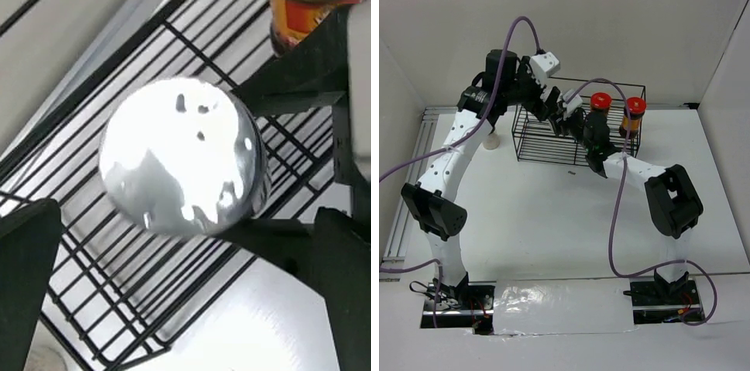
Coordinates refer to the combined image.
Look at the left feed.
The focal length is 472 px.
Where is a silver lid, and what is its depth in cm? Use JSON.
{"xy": [180, 157], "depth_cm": 16.1}
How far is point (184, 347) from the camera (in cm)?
46.3
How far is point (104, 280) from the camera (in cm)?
49.3
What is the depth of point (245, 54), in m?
0.527
